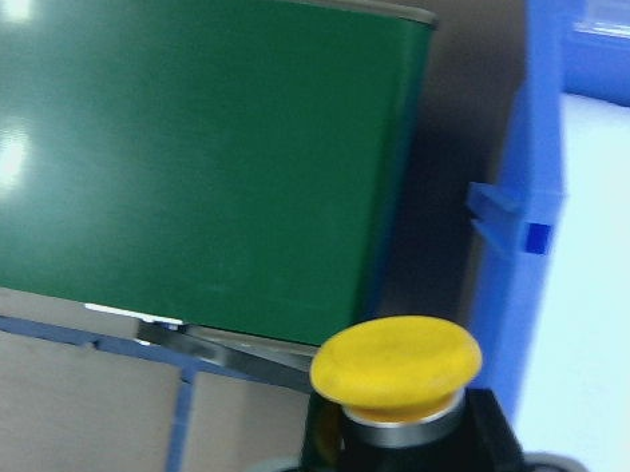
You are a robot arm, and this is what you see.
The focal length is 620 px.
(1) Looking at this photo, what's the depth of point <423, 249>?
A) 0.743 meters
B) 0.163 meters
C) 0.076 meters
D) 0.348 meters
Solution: D) 0.348 meters
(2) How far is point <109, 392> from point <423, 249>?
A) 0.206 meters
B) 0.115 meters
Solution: A) 0.206 meters
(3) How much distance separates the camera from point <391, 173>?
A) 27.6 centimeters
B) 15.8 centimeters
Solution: A) 27.6 centimeters
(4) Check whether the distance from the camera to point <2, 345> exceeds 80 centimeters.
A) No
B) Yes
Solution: A) No
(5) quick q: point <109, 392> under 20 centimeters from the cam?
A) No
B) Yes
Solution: A) No
